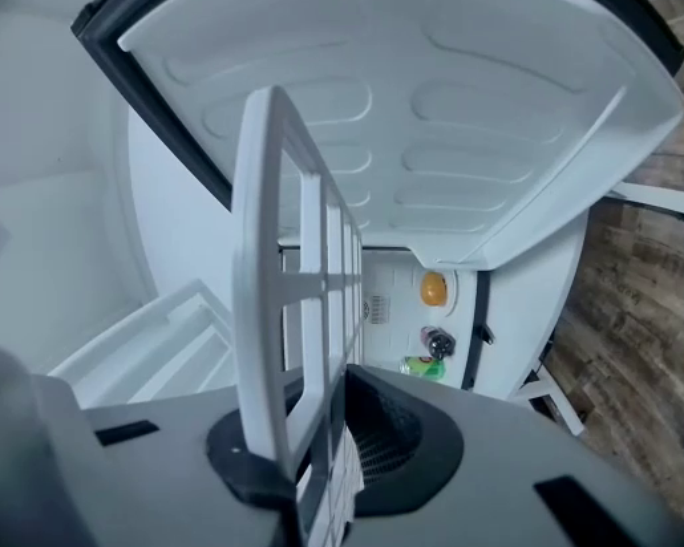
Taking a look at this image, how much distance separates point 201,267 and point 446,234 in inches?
47.68

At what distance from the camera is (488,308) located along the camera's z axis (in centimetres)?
38.4

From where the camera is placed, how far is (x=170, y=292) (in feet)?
2.808

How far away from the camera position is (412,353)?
2.009 ft

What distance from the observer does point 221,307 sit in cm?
109.3

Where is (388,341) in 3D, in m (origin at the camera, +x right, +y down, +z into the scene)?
(0.151, 0.223, 0.627)

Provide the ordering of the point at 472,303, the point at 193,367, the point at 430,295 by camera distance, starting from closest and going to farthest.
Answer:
1. the point at 472,303
2. the point at 430,295
3. the point at 193,367

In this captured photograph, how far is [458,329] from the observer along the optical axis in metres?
0.425

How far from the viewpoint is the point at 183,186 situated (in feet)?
2.746

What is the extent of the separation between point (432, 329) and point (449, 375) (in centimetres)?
12.4

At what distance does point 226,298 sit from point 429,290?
106.0cm

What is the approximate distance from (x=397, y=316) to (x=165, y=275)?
4.811ft

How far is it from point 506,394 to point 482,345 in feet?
0.407

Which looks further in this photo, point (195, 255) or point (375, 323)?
point (195, 255)

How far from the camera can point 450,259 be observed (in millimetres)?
291

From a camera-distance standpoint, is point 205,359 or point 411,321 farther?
point 205,359

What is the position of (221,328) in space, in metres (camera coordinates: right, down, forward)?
(-0.791, 0.366, 1.177)

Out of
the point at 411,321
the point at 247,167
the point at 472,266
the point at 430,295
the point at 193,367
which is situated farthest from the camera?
the point at 193,367

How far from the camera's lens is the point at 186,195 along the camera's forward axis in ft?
2.807

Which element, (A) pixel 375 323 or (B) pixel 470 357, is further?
(A) pixel 375 323

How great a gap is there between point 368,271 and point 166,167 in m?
1.212

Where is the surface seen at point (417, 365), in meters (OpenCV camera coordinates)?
(0.197, 0.242, 0.481)

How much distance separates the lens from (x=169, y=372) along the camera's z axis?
0.804 meters
